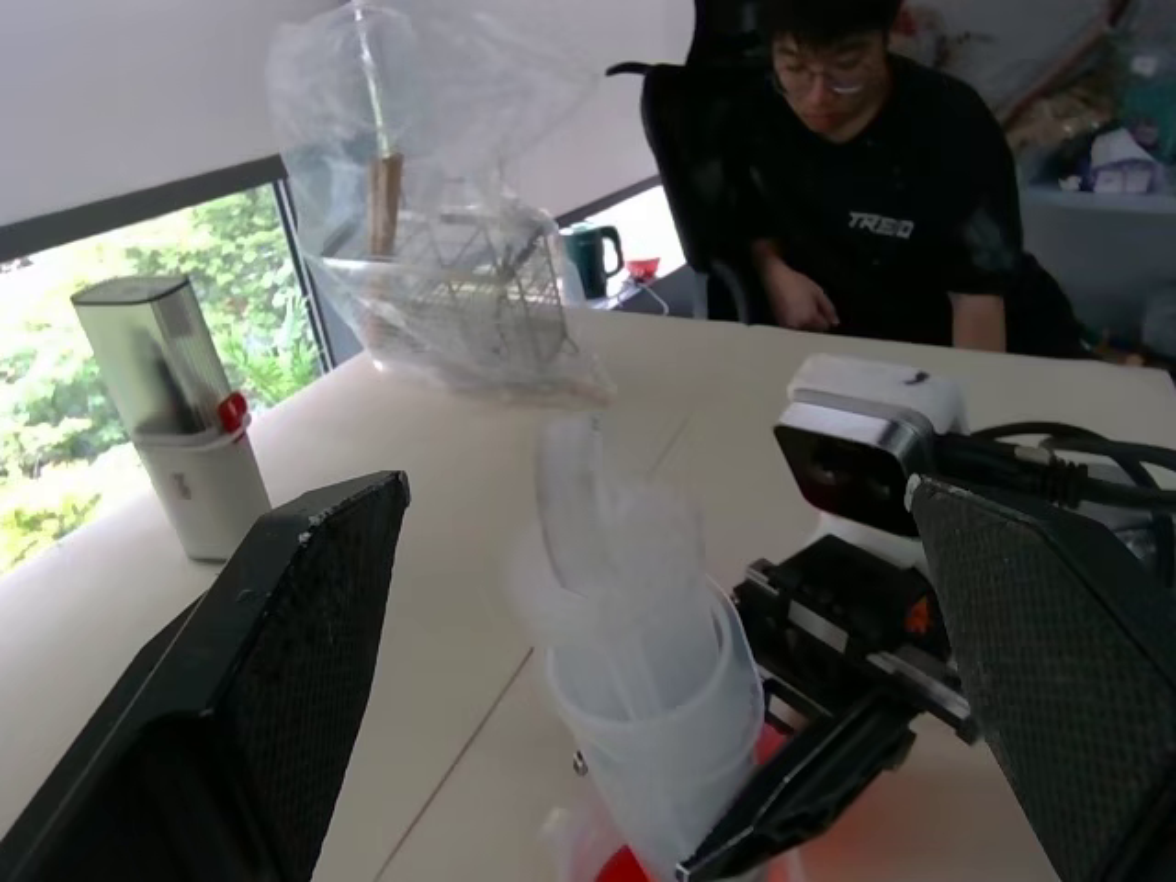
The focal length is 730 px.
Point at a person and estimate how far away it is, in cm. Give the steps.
Pixel: (864, 166)
Endpoints: (735, 178), (1015, 178)
Size in the image = 1015 - 735 = 280 px
True size ≈ 38.0 cm
Depth = focal length · true size / size in the image = 730 · 38.0 / 280 = 99.1 cm
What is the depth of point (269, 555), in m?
0.071
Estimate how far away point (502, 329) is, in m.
0.614
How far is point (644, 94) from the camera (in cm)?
105.4
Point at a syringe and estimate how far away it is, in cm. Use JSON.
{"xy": [645, 678], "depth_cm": 15.9}
